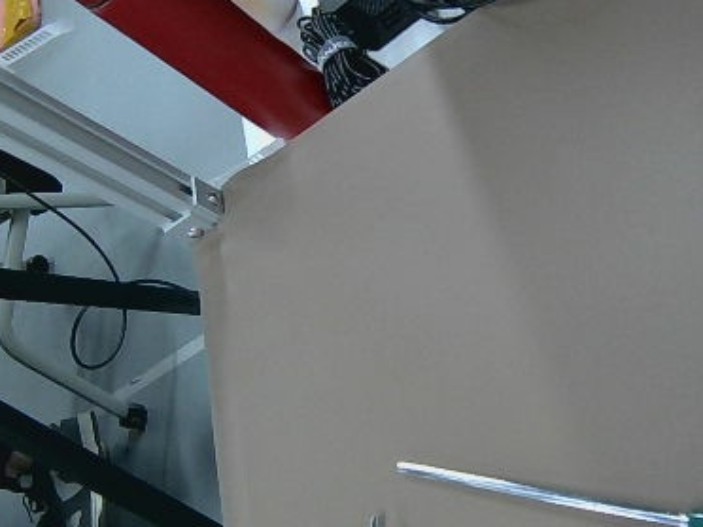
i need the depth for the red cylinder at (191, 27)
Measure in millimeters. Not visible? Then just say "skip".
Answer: Approximately 607 mm.
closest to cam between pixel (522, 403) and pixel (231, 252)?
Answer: Pixel (522, 403) sits closer.
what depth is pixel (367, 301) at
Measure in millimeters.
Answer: I'd say 519 mm.
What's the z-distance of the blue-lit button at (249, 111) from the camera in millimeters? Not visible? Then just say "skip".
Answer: skip
